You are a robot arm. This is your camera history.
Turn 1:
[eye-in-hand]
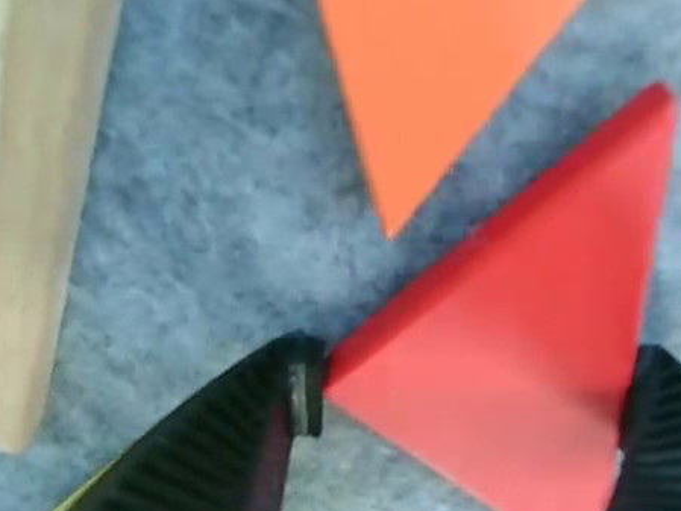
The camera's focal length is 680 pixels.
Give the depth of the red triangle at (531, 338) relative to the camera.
The camera is 0.100 m from the red triangle at (531, 338).
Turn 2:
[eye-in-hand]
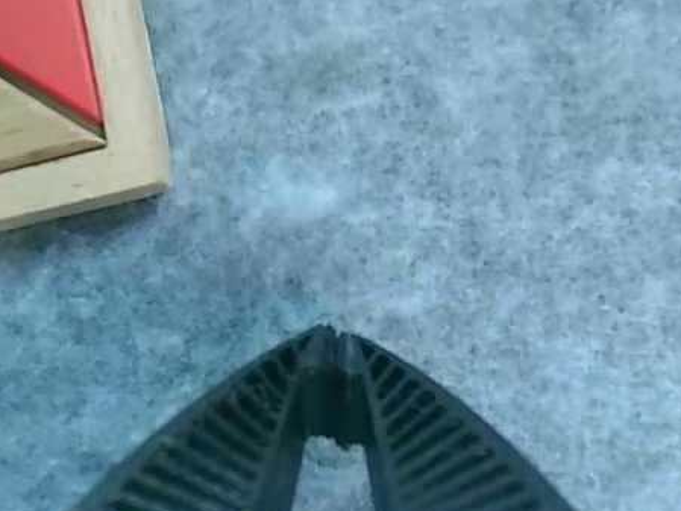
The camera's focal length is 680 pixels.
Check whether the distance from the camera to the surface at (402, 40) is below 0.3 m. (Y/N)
Y.
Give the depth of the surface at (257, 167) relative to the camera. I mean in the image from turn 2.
0.141 m or so.
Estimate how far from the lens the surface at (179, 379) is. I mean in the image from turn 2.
Its depth is about 0.139 m.
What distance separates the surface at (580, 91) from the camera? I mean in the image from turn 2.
It's roughly 0.136 m from the lens.
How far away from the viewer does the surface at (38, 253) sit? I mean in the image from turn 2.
The surface at (38, 253) sits about 0.143 m away.
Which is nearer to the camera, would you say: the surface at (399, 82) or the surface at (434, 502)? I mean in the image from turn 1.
The surface at (399, 82) sits closer.
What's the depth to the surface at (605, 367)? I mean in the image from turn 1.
It's roughly 0.101 m from the lens.
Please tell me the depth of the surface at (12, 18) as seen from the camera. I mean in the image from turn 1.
It's 0.081 m away.
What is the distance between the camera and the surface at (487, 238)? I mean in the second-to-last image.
Looks like 0.095 m.
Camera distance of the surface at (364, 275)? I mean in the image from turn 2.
The camera is 0.137 m from the surface at (364, 275).
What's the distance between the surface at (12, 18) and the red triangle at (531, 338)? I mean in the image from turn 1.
Just about 0.079 m.
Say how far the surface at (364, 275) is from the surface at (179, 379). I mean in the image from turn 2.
My estimate is 0.042 m.
